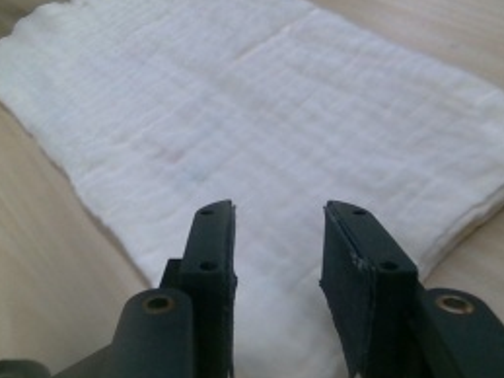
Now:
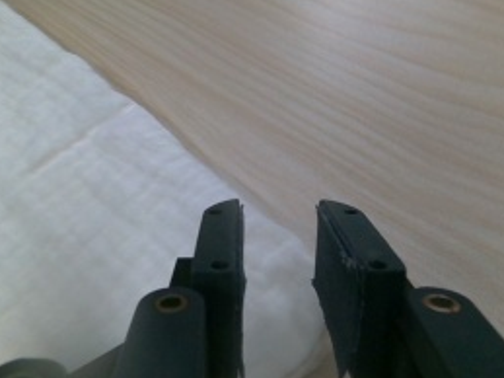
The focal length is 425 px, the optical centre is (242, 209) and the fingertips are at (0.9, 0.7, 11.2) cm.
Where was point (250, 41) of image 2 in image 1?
out of view
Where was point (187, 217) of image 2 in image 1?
[393, 79]
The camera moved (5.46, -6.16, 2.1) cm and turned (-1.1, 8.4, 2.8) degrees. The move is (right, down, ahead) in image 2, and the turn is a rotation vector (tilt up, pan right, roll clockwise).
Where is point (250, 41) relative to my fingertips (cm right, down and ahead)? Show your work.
In image 1: out of view, so can't triangulate
Depth by eye ≈ 20.9 cm
Right of the camera = (x - centre x) * depth / focal length = (250 - 242) * 20.9 / 425 = 0.4 cm
Down from the camera = (y - centre y) * depth / focal length = (41 - 209) * 20.9 / 425 = -8.3 cm
From the fingertips = (right, down, depth) - fingertips = (0.4, -8.3, 20.9) - (0.9, 0.7, 11.2) = (-0.5, -9.0, 9.7) cm
Would the fingertips close on that exact spot? no
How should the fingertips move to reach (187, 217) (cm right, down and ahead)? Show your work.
In image 1: (393, 79)
Lens distortion: small
Corrected for the turn = (393, 79) rotated by (1.1, -8.4, -2.8) degrees = (320, 70)
Parallax in y = 70 - 217 = -147 px
Pixels from centre = 70 - 209 = -139 px
Depth = (focal length * move down - pixels from centre * move ahead) / parallax = (425 * (-6.16) - (-139) * 2.1) / (-147) = (-2618 - (-291.9)) / (-147) = -2326.1 / (-147) = 15.8 cm
Right of the camera = (x - centre x) * depth / focal length = (187 - 242) * 15.8 / 425 = -2.0 cm
Down from the camera = (y - centre y) * depth / focal length = (217 - 209) * 15.8 / 425 = 0.3 cm
From the fingertips = (right, down, depth) - fingertips = (-2.0, 0.3, 15.8) - (0.9, 0.7, 11.2) = (-2.9, -0.4, 4.6) cm
Would the fingertips close on that exact spot? no
